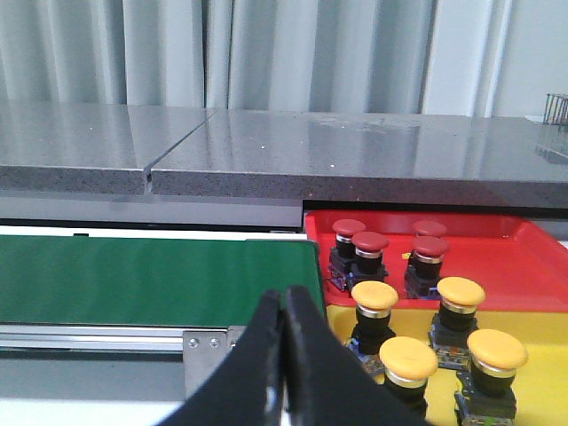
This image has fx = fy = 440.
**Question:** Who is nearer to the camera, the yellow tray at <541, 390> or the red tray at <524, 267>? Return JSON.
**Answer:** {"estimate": "yellow tray"}

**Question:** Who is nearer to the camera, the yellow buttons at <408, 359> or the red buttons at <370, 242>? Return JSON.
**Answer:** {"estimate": "yellow buttons"}

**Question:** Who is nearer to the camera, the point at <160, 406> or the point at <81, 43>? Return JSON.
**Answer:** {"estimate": "point at <160, 406>"}

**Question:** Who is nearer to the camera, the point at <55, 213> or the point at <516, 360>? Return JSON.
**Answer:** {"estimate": "point at <516, 360>"}

